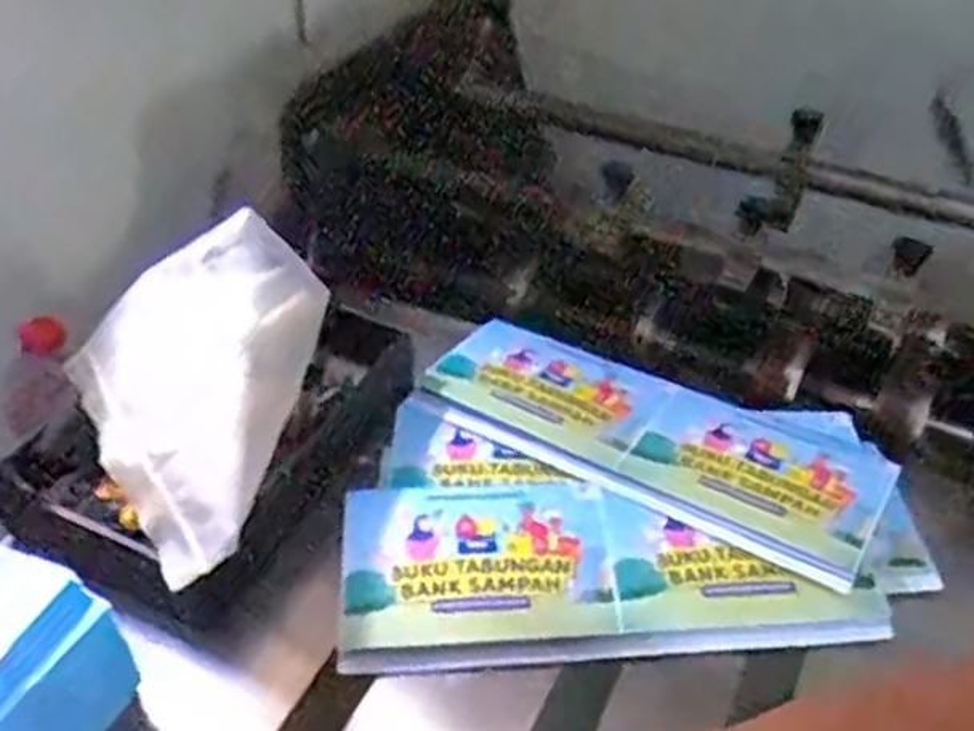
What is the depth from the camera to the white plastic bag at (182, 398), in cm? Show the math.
Edges: (98, 444), (330, 291)
True span parallel to the image plane ~ 15.5 cm
Span in pixels = sqrt((330 - 98)**2 + (444 - 291)**2) = 278 px
Focal length ~ 990 px
Depth = focal length * true span / span in pixels = 990 * 15.5 / 278 = 55.2 cm
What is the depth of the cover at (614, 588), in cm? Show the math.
Edges: (339, 606), (878, 585)
True span parallel to the image plane ~ 31.3 cm
Span in pixels = sqrt((878 - 339)**2 + (606 - 585)**2) = 539 px
Depth = focal length * true span / span in pixels = 990 * 31.3 / 539 = 57.5 cm
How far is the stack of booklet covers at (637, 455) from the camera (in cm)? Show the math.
Edges: (441, 356), (872, 534)
True span parallel to the image plane ~ 30.7 cm
Span in pixels = sqrt((872 - 441)**2 + (534 - 356)**2) = 466 px
Depth = focal length * true span / span in pixels = 990 * 30.7 / 466 = 65.2 cm
